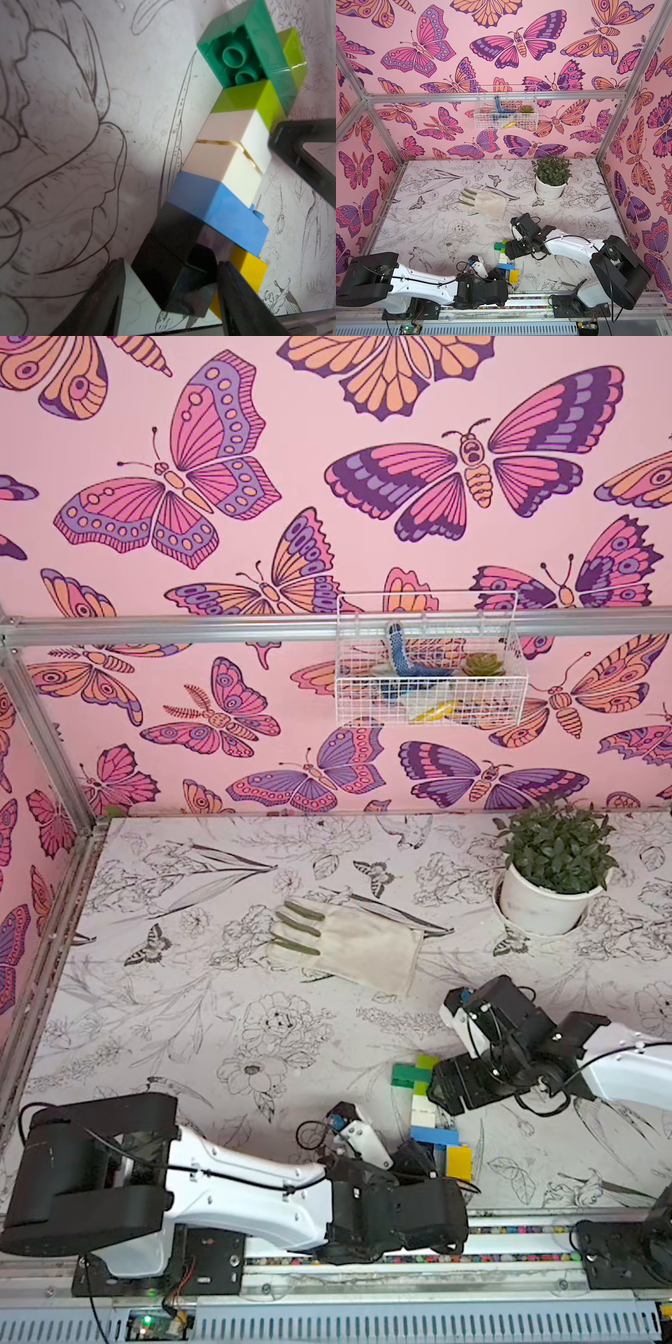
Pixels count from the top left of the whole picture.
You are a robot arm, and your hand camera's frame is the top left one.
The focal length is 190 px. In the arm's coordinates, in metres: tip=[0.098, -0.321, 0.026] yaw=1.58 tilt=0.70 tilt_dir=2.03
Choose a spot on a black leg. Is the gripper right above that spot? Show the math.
Black leg: at (167, 278)
Going straight down, the gripper lands at: (171, 271)
Gap right in the picture ≈ -0.008 m
Gap up in the picture ≈ 0.004 m
Picture right, in the arm's axes = (cos(yaw), sin(yaw)) = (cos(1.58), sin(1.58)) = (-0.009, 1.000)
Picture up, in the arm's axes = (-sin(yaw), cos(yaw)) = (-1.000, -0.009)
Move = gap right × picture right + gap up × picture up = -0.008 × (-0.009, 1.000) + 0.004 × (-1.000, -0.009) = (-0.004, -0.008) m
Goal = tip + move = (0.098, -0.321) + (-0.004, -0.008) = (0.094, -0.329) m
Length of the move = √((-0.004)² + (-0.008)²) = 0.009 m
Lined up (within 0.02 m)? 0.009 < 0.02, so yes
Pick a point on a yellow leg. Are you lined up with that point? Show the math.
Yellow leg: at (248, 267)
Going straight down, the gripper lands at: (171, 271)
Gap right in the picture ≈ 0.042 m
Gap up in the picture ≈ -0.006 m, after correcting for the viewing angle (in raw pixels, the point is above the landing spot)
Picture right, in the arm's axes = (cos(yaw), sin(yaw)) = (cos(1.58), sin(1.58)) = (-0.009, 1.000)
Picture up, in the arm's axes = (-sin(yaw), cos(yaw)) = (-1.000, -0.009)
Move = gap right × picture right + gap up × picture up = 0.042 × (-0.009, 1.000) + (-0.006) × (-1.000, -0.009) = (0.006, 0.042) m
Goal = tip + move = (0.098, -0.321) + (0.006, 0.042) = (0.104, -0.279) m
Length of the move = √(0.006² + 0.042²) = 0.042 m
Lined up (within 0.02 m)? 0.042 ≥ 0.02, so no
